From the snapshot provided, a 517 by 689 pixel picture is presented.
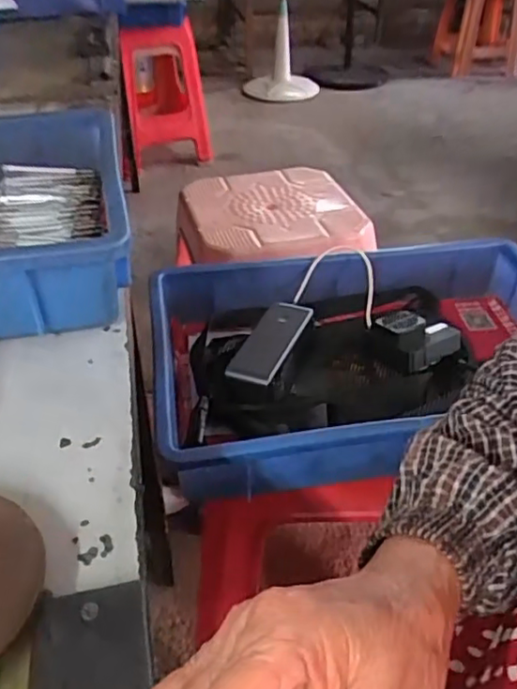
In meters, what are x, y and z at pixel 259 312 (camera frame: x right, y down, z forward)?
(0.001, -0.038, 0.719)

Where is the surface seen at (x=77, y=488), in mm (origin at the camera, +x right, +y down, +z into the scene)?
(-101, 80, 346)

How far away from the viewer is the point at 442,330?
0.644 m

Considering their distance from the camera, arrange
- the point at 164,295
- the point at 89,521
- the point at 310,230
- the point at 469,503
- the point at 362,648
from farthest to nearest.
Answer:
the point at 310,230
the point at 164,295
the point at 89,521
the point at 469,503
the point at 362,648

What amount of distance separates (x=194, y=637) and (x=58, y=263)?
722 millimetres

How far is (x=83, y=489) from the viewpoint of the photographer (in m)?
0.346

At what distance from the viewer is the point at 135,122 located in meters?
2.648

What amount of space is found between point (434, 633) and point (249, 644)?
7.2cm

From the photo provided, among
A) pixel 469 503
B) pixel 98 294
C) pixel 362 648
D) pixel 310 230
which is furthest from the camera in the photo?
pixel 310 230

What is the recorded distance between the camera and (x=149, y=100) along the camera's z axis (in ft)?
8.665

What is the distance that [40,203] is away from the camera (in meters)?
0.575

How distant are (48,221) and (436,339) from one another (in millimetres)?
394

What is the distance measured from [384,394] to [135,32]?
76.39 inches

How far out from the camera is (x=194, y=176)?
2550 millimetres

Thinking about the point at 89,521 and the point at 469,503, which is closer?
the point at 469,503

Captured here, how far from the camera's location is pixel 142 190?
8.176 ft

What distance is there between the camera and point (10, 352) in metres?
0.439

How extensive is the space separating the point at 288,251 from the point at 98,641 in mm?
736

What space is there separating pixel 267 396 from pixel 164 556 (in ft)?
1.594

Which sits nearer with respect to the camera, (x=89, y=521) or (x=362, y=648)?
(x=362, y=648)

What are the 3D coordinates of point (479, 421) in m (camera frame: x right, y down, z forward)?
(0.124, 0.043, 0.344)

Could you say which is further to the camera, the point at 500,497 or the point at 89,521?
the point at 89,521

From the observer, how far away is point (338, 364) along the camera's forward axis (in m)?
0.679
